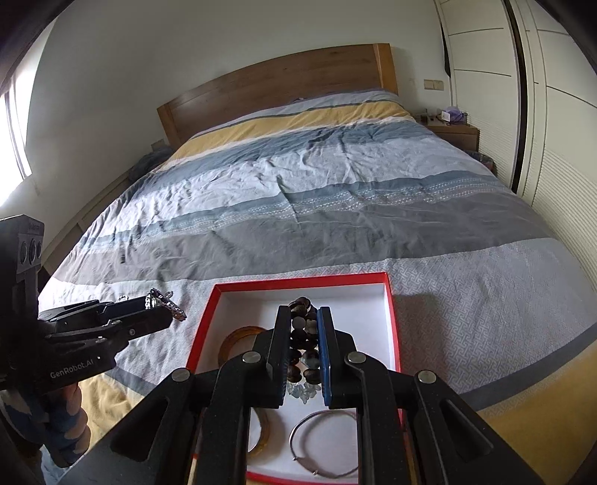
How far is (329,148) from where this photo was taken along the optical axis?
0.716 metres

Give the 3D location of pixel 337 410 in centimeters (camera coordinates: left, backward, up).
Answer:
(-3.0, -17.4, -14.3)

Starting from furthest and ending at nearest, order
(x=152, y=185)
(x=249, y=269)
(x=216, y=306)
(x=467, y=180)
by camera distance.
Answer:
(x=152, y=185)
(x=467, y=180)
(x=249, y=269)
(x=216, y=306)

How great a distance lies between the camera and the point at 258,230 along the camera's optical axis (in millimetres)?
414

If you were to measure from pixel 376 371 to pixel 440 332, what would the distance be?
0.598ft

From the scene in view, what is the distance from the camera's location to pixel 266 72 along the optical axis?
1.226 metres

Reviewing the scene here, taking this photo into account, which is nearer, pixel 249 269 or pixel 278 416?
pixel 278 416

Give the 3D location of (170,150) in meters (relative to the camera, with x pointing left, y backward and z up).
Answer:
(1.163, -1.618, 0.910)

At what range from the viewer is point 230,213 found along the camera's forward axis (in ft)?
1.659

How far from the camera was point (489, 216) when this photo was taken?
0.301 m

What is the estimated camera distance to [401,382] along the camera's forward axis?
63 millimetres

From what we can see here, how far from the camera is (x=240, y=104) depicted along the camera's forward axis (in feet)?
4.531

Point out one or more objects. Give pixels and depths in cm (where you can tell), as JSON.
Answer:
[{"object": "thin silver bangle", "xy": [321, 444]}, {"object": "amber bangle", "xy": [239, 338]}, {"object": "dark bead bracelet", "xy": [302, 336]}, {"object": "wooden headboard", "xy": [284, 86], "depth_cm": 128.7}]

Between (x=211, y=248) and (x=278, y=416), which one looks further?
(x=211, y=248)

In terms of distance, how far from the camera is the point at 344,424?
163 mm

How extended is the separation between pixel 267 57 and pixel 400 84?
97.0 cm

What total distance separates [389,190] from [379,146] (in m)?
0.333

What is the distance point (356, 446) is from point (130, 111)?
8.123ft
